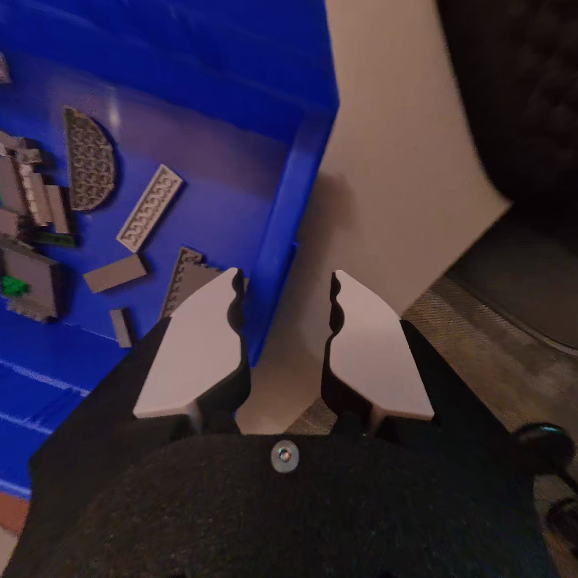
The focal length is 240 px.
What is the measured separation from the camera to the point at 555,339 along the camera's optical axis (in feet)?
0.709

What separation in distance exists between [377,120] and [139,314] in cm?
21.5

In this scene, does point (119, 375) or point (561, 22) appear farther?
point (561, 22)

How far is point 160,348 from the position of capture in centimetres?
7.7

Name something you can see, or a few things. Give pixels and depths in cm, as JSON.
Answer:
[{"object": "long light plate", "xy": [150, 208], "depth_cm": 16.5}, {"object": "wedge plate", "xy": [188, 278], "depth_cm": 17.5}, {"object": "half-round plate", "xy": [90, 159], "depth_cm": 16.0}, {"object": "blue bin", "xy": [275, 219], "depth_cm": 11.8}, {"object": "flat tile", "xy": [116, 277], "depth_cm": 17.8}]

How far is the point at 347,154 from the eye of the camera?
15.4 cm

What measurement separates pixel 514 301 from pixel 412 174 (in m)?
0.150

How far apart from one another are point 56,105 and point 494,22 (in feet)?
0.825

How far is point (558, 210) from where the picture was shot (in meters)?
0.152

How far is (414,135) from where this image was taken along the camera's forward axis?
0.147 metres

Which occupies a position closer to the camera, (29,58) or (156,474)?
(156,474)

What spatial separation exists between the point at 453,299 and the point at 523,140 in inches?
35.55

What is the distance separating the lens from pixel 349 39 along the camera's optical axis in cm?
13.8

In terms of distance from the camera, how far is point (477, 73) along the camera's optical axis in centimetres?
12.9

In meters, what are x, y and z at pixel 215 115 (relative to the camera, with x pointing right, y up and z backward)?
(-0.044, 0.103, -0.145)

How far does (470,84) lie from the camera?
133mm

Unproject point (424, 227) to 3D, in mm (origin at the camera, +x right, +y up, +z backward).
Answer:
(89, 41, -160)

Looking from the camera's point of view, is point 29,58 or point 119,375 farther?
point 29,58
